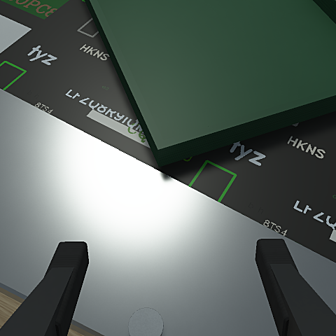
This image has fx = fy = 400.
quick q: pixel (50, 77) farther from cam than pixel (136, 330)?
yep
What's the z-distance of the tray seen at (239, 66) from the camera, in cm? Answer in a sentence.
Measured from the camera, the tray seen at (239, 66) is 33.9 centimeters away.
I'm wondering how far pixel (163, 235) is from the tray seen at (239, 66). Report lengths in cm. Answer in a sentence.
From the tray seen at (239, 66) to pixel (163, 235) it is 16.5 centimeters.
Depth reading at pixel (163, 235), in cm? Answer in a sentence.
The photo places pixel (163, 235) at a depth of 25.7 centimeters.
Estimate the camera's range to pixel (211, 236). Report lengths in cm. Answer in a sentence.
The camera is separated from pixel (211, 236) by 25.7 centimeters.
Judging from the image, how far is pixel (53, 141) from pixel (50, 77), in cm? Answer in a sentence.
The distance separating pixel (53, 141) and pixel (50, 77) is roughly 6.7 centimeters.
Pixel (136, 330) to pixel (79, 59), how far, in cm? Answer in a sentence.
Between pixel (136, 330) and pixel (79, 59), the distance is 22.9 centimeters.
